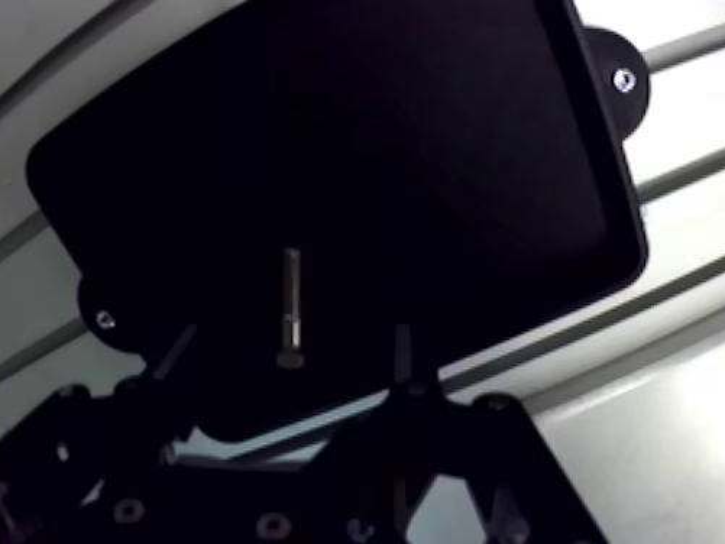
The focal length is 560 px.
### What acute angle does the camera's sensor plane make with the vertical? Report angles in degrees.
64

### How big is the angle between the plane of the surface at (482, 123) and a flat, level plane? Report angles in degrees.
2

